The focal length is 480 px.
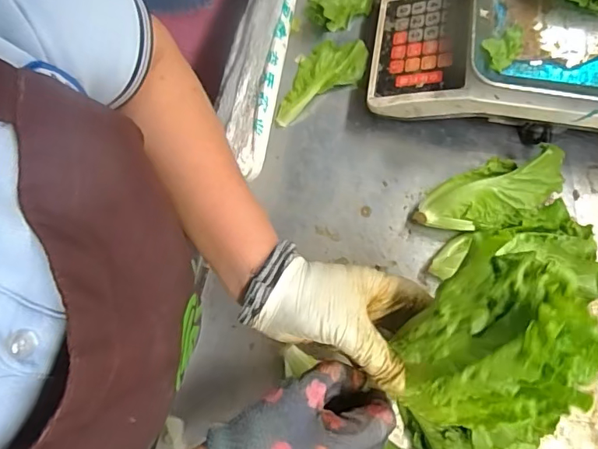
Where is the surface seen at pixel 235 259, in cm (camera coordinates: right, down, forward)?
(-4.2, 2.2, 34.2)

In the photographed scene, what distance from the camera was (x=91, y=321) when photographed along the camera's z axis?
20.6 cm

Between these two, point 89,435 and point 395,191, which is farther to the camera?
point 395,191

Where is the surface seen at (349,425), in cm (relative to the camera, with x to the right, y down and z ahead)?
(3.3, 12.4, 31.5)

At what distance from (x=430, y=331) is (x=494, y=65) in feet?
0.82

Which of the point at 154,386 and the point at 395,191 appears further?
the point at 395,191

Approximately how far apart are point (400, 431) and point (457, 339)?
7.88 inches

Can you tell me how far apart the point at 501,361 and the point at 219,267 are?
191 mm

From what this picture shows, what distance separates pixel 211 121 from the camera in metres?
0.38

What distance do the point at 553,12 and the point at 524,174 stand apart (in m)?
0.16

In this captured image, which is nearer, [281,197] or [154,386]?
[154,386]

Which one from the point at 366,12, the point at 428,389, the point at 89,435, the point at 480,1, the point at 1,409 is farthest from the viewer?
the point at 366,12

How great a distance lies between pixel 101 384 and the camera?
20.8cm

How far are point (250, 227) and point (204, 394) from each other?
0.701 feet

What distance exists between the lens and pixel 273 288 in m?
0.33

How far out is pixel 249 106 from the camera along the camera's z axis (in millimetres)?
455

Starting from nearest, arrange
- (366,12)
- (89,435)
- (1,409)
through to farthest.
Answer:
(1,409)
(89,435)
(366,12)

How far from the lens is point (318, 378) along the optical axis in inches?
13.31

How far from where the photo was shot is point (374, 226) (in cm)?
49.1

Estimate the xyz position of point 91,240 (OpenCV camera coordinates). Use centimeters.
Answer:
(-9.1, 0.6, 22.4)

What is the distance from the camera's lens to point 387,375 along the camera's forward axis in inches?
12.59

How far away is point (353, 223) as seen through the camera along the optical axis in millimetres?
494

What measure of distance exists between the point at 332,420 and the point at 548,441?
0.23m
